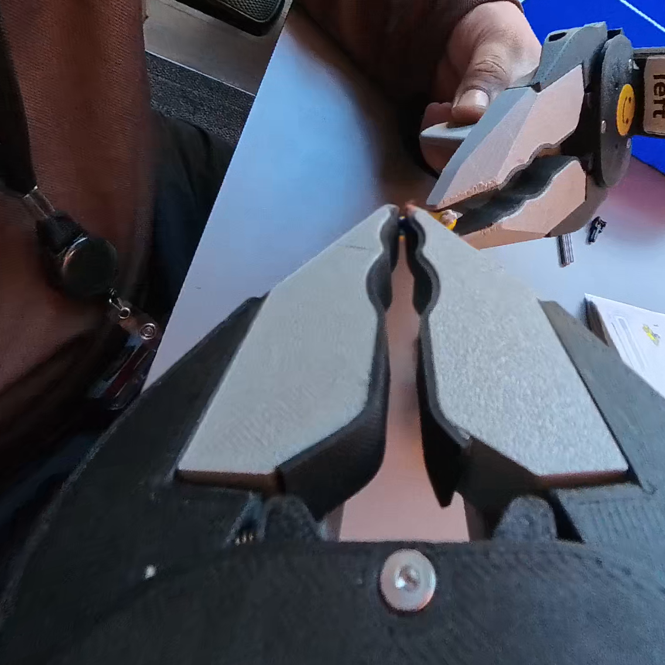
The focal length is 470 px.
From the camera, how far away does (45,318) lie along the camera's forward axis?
0.248 m

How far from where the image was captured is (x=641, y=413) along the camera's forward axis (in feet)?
0.227

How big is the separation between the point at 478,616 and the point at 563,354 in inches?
1.81

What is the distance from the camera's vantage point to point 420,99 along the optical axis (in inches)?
11.50

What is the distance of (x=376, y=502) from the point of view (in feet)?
0.780

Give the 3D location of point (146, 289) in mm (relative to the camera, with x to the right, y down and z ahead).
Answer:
(-116, -32, 327)

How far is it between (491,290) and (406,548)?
56mm

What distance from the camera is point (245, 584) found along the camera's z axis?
0.185 feet

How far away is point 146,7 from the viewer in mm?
1123

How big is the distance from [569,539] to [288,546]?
0.034 m

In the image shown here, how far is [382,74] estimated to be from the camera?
0.960 feet

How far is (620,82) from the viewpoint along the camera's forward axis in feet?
0.633

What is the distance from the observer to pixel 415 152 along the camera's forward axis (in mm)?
295

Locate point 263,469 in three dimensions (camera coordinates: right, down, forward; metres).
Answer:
(-0.008, 0.018, 0.070)

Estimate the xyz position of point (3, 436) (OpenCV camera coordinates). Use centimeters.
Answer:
(-15.2, 4.5, 26.4)
